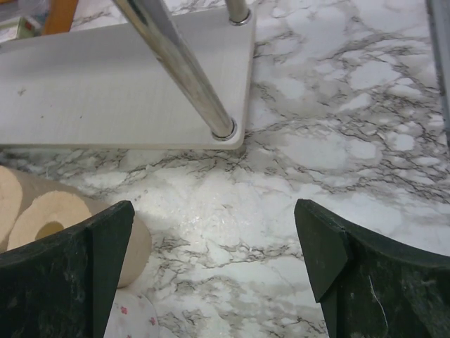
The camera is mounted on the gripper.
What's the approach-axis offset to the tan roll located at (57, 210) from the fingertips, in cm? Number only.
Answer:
7.5
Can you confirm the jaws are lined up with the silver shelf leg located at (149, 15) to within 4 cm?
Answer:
no
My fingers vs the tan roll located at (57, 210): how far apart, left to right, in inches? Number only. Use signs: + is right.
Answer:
-6.8
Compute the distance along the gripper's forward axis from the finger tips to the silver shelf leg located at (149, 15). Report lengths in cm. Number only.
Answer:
8.9
